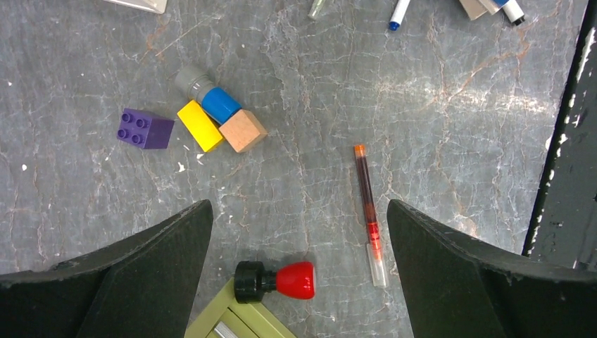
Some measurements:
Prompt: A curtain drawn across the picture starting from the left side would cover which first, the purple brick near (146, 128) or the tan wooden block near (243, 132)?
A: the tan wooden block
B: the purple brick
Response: B

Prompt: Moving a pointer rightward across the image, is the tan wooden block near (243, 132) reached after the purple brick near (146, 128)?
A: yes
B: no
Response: A

